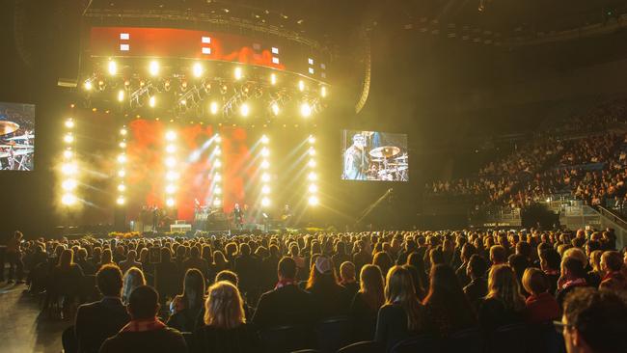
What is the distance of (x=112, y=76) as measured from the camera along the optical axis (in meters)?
22.7

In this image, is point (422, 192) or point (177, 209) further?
point (422, 192)

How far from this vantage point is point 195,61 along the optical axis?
2205 centimetres

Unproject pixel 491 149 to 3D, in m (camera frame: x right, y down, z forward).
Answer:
(12.53, -1.87, 33.78)

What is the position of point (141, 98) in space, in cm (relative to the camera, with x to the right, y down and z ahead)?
(-957, -432, 2669)

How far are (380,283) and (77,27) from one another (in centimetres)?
837

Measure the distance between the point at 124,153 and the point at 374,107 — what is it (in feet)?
53.0

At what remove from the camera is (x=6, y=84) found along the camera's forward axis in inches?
857

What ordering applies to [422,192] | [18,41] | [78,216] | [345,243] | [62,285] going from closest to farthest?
[62,285], [345,243], [18,41], [78,216], [422,192]

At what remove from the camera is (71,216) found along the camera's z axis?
928 inches

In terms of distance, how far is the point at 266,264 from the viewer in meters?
9.48

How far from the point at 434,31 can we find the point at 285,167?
12360 millimetres

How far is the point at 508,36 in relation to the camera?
30875mm

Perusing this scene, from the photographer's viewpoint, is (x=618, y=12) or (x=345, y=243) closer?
(x=345, y=243)

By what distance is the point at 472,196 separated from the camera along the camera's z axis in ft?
95.0

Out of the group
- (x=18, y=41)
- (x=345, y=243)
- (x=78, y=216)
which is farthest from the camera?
(x=78, y=216)

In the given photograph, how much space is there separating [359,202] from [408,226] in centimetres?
384

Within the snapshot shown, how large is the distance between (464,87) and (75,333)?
1291 inches

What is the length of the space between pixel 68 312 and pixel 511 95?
30.3 metres

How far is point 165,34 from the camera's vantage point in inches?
852

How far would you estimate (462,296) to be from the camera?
4.19m

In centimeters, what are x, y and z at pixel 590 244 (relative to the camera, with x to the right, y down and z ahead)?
(558, 137, 965)
